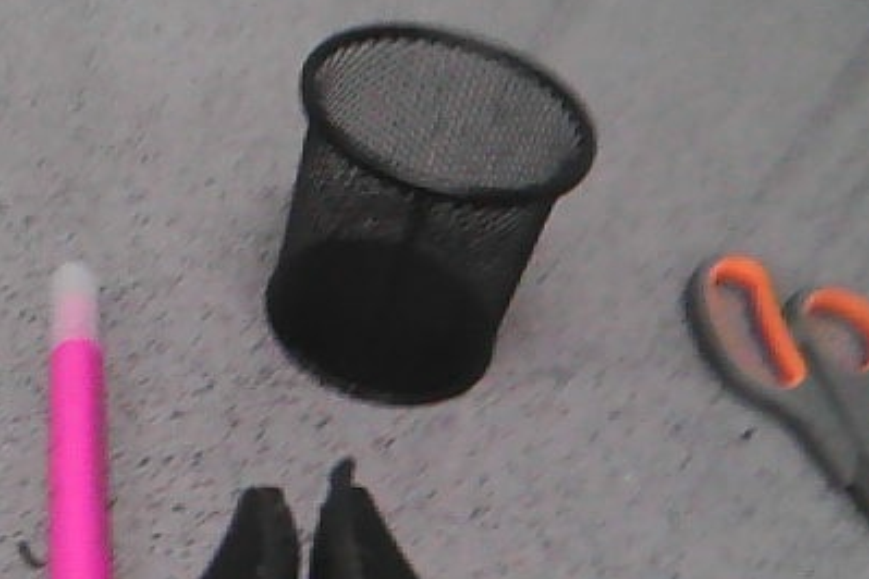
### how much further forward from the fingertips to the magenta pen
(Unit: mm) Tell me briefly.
161 mm.

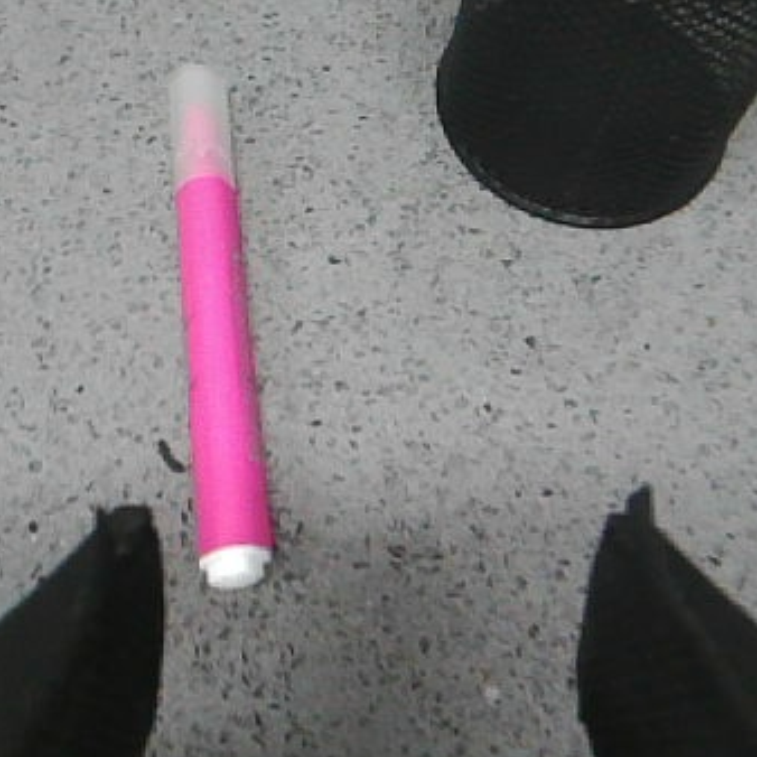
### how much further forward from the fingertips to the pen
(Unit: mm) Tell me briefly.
129 mm.

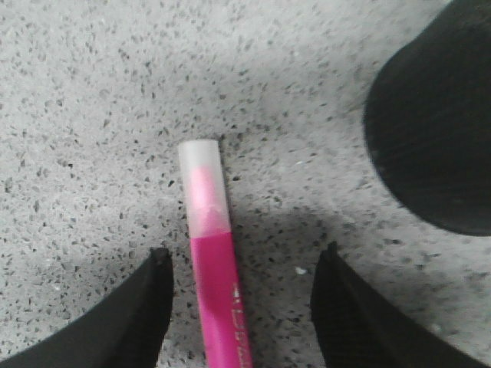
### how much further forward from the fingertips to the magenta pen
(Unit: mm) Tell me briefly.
11 mm.

